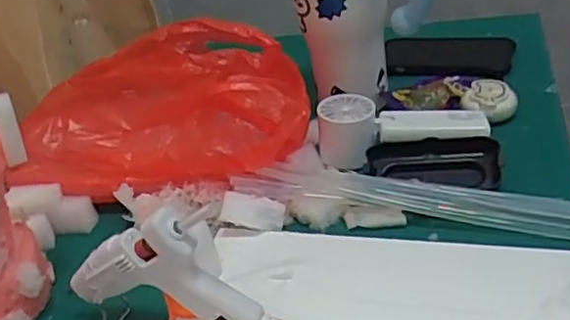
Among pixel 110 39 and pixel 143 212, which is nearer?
pixel 143 212

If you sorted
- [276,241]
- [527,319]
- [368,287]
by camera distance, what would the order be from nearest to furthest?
1. [527,319]
2. [368,287]
3. [276,241]

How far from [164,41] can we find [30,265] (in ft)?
0.803

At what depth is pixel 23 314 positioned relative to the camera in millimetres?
476

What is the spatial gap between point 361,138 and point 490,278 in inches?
7.10

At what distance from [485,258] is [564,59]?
2.830ft

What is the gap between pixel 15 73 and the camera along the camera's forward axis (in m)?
0.784

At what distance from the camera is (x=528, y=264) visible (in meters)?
0.444

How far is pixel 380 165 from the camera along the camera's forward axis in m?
0.559

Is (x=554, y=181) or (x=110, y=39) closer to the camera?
(x=554, y=181)

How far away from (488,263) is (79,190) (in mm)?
370

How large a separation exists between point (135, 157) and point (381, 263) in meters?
0.254

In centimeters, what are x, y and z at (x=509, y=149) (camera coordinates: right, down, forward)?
(21.3, -1.0, 59.9)

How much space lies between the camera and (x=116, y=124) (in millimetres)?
630

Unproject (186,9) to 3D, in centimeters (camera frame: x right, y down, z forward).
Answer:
(-21.1, -32.3, 131.0)

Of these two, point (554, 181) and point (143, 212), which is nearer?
point (143, 212)

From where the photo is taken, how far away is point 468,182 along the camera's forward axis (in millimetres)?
544

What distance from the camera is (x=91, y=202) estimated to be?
58.5 centimetres

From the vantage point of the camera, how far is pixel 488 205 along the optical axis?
0.492 metres

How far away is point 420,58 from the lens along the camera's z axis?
709 mm

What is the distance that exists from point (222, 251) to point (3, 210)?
0.174 metres

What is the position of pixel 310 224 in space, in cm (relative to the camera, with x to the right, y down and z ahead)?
(2.2, 5.5, 53.0)

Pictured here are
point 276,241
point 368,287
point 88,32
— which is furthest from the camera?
point 88,32
